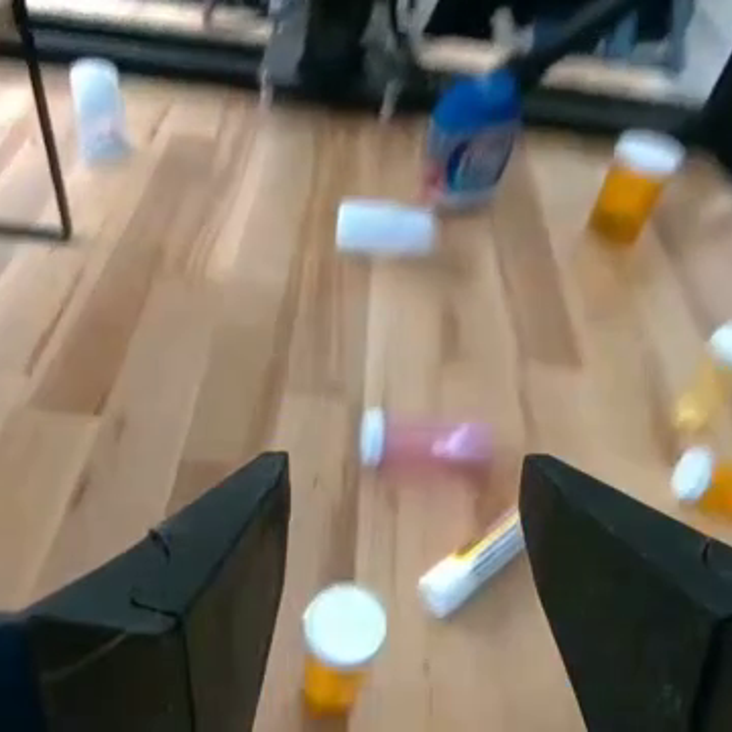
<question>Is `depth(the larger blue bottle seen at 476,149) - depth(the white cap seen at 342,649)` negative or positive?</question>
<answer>positive</answer>
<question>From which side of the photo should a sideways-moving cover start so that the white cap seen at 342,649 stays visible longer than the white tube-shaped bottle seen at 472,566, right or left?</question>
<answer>right</answer>
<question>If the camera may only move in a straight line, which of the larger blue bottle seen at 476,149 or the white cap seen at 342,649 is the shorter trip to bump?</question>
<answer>the white cap</answer>
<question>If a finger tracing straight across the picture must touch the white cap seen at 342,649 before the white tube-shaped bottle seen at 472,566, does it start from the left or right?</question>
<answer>left</answer>
